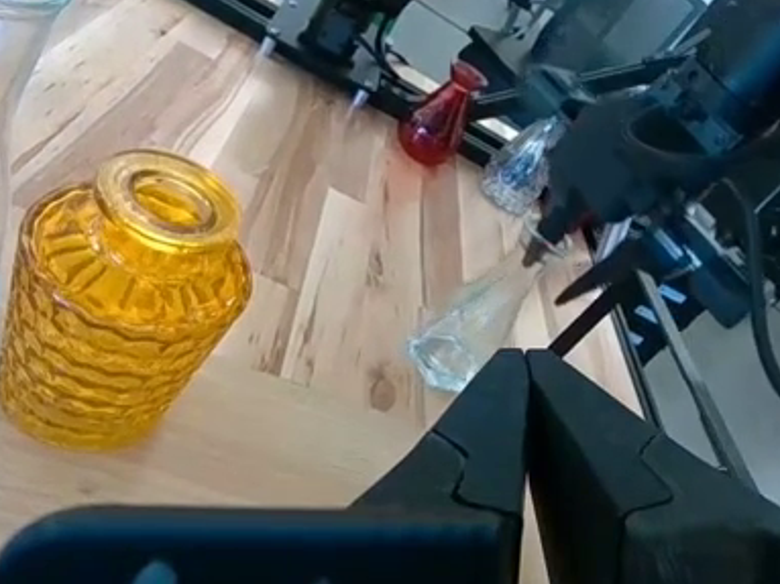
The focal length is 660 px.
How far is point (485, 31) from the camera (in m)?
2.479
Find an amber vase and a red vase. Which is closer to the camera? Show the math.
Amber vase: at (129, 298), depth ~ 20.0 cm
Red vase: at (432, 133), depth ~ 67.3 cm
Comparison: 20.0 < 67.3
Closer: amber vase
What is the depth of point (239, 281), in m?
0.228
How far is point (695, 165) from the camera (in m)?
0.304
